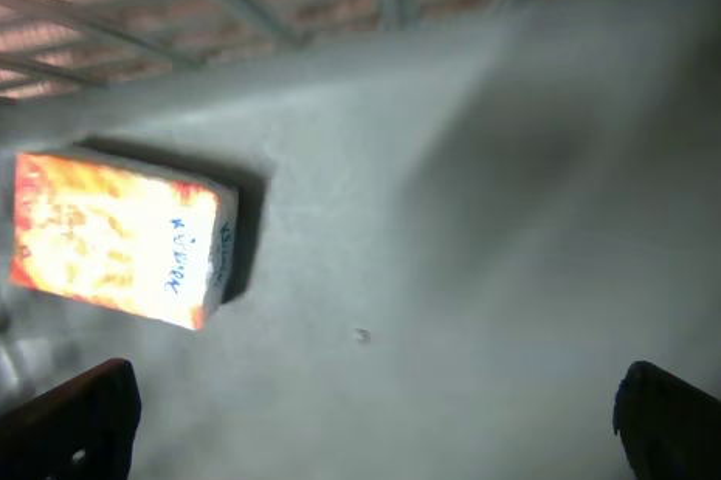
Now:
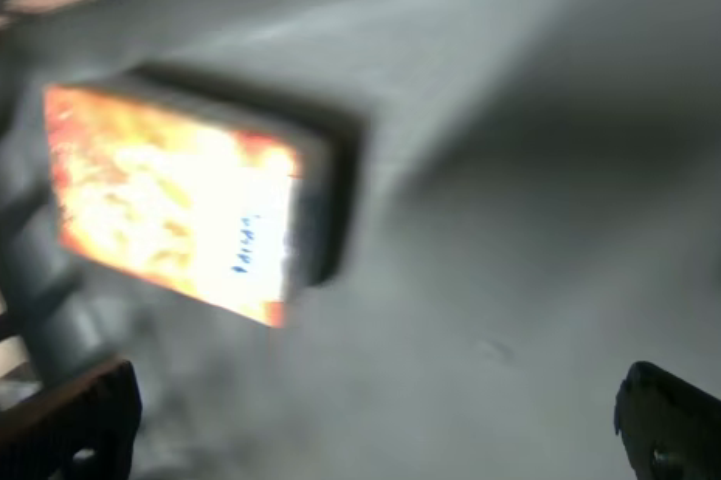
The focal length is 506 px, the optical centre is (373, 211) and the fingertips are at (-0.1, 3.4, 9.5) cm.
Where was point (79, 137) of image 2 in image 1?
[46, 190]
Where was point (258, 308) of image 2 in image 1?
[186, 315]
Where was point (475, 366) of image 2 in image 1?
[352, 348]
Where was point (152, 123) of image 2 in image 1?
[108, 178]
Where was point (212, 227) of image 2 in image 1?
[150, 253]
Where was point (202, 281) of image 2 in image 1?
[139, 298]
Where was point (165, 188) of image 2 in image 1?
[114, 226]
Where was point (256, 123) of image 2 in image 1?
[186, 178]
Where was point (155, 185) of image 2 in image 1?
[107, 224]
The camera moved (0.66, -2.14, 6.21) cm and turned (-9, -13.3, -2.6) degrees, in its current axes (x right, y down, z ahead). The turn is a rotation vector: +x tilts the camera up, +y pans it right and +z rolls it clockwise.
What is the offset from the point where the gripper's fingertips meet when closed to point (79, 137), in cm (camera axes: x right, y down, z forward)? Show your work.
Match in image 1: (46, 190)
Lens distortion: small
With the camera's turn undone = (46, 190) rotated by (9, 13.3, 2.6) degrees = (191, 105)
Disparity in x = 191 - 79 = 112 px
Pixels from centre = 191 - 373 = -182 px
Depth = (focal length × move right - pixels from centre × move ahead) / disparity = (506 × 0.66 - (-182) × 6.21) / 112 = (333.96 - (-1130.22)) / 112 = 1464.18 / 112 = 13.1 cm
Right of the camera = (x - centre x) × depth / focal length = (79 - 373) × 13.1 / 506 = -7.6 cm
Down from the camera = (y - centre y) × depth / focal length = (137 - 211) × 13.1 / 506 = -1.9 cm
Offset = (right, down, depth) - fingertips = (-7.6, -1.9, 13.1) - (-0.1, 3.4, 9.5) = (-7.5, -5.3, 3.6) cm
Between the fingers? no
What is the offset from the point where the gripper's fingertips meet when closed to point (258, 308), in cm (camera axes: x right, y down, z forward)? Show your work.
Match in image 1: (186, 315)
Lens distortion: small
With the camera's turn undone = (186, 315) rotated by (9, 13.3, 2.6) degrees = (311, 225)
Disparity in y = 225 - 308 = -83 px
Pixels from centre = 225 - 211 = 14 px
Depth = (focal length × move down - pixels from centre × move ahead) / disparity = (506 × (-2.14) - 14 × 6.21) / (-83) = (-1082.84 - 86.94) / (-83) = -1169.78 / (-83) = 14.1 cm
Right of the camera = (x - centre x) × depth / focal length = (258 - 373) × 14.1 / 506 = -3.2 cm
Down from the camera = (y - centre y) × depth / focal length = (308 - 211) × 14.1 / 506 = 2.7 cm
Offset = (right, down, depth) - fingertips = (-3.2, 2.7, 14.1) - (-0.1, 3.4, 9.5) = (-3.1, -0.7, 4.6) cm
Between the fingers? no
